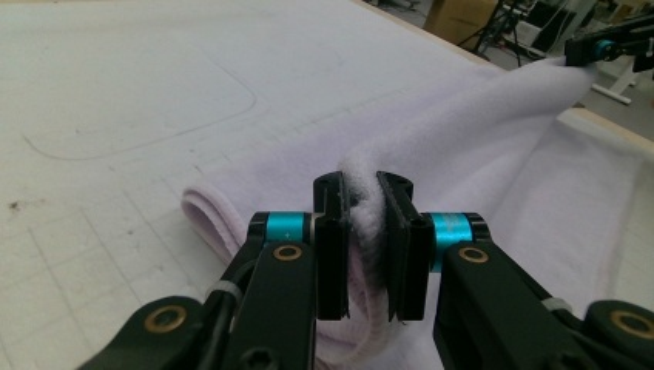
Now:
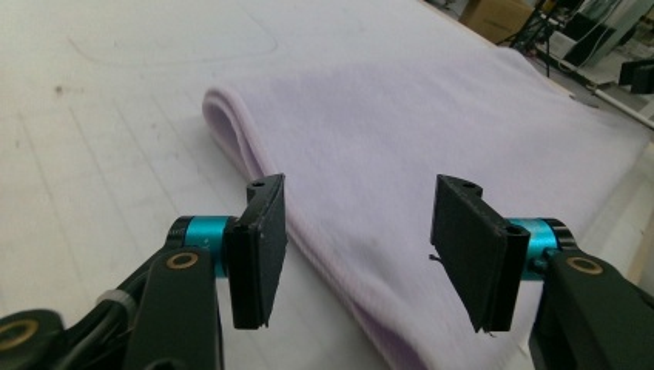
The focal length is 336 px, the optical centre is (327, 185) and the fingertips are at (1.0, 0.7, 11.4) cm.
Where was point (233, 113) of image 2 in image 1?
[219, 216]
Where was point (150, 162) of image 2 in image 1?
[131, 284]
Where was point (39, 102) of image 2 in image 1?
out of view
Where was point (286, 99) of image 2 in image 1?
[273, 185]
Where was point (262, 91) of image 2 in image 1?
[248, 184]
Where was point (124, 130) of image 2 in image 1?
[96, 246]
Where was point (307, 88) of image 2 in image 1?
[294, 165]
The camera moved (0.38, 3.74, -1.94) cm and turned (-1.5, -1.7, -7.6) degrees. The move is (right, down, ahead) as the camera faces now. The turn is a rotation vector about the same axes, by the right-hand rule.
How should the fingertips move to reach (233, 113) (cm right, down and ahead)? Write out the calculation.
Same point in image 1: (219, 216)
Lens distortion: small
With the camera's turn undone = (219, 216) rotated by (1.5, 1.7, 7.6) degrees = (227, 193)
Parallax in y = 193 - 113 = 80 px
Pixels from centre = 193 - 185 = 8 px
Depth = (focal length · move down - pixels from centre · move ahead) / parallax = (336 · 3.74 - 8 · (-1.94)) / 80 = (1256.64 - (-15.52)) / 80 = 1272.16 / 80 = 15.9 cm
Right of the camera = (x - centre x) · depth / focal length = (233 - 327) · 15.9 / 336 = -4.4 cm
Down from the camera = (y - centre y) · depth / focal length = (113 - 185) · 15.9 / 336 = -3.4 cm
From the fingertips = (right, down, depth) - fingertips = (-4.4, -3.4, 15.9) - (1.0, 0.7, 11.4) = (-5.4, -4.1, 4.5) cm
Between the fingers? no
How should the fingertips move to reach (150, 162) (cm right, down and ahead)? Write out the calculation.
Same point in image 1: (131, 284)
Lens distortion: small
With the camera's turn undone = (131, 284) rotated by (1.5, 1.7, 7.6) degrees = (135, 248)
Parallax in y = 248 - 162 = 86 px
Pixels from centre = 248 - 185 = 63 px
Depth = (focal length · move down - pixels from centre · move ahead) / parallax = (336 · 3.74 - 63 · (-1.94)) / 86 = (1256.64 - (-122.22)) / 86 = 1378.86 / 86 = 16.0 cm
Right of the camera = (x - centre x) · depth / focal length = (150 - 327) · 16.0 / 336 = -8.4 cm
Down from the camera = (y - centre y) · depth / focal length = (162 - 185) · 16.0 / 336 = -1.1 cm
From the fingertips = (right, down, depth) - fingertips = (-8.4, -1.1, 16.0) - (1.0, 0.7, 11.4) = (-9.4, -1.8, 4.6) cm
Between the fingers? no
